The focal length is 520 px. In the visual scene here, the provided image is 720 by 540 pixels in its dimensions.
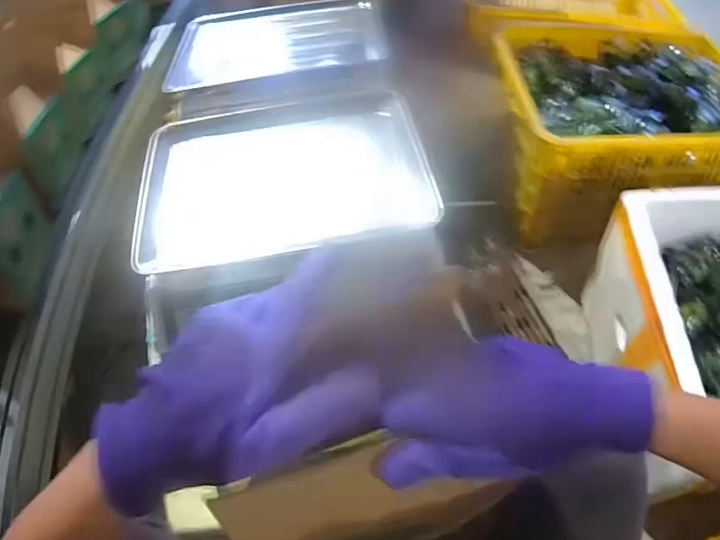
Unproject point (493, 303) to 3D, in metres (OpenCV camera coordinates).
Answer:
(0.181, 0.047, 0.696)

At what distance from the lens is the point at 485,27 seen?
1.003 metres

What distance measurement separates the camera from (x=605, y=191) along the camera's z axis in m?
0.864

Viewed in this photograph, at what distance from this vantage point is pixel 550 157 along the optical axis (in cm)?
79.3

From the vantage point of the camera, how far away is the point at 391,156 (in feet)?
1.948

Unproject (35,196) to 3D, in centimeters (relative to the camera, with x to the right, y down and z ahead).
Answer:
(-41.7, -7.6, 56.5)

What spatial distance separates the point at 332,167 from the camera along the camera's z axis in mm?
592

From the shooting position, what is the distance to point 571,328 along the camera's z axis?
92.4 centimetres

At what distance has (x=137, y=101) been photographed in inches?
32.99

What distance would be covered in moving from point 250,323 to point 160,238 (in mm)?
336

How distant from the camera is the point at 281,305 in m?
0.261

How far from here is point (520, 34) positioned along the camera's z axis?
2.933 feet

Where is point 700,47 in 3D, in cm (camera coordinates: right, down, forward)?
(78.0, -50.2, 93.3)
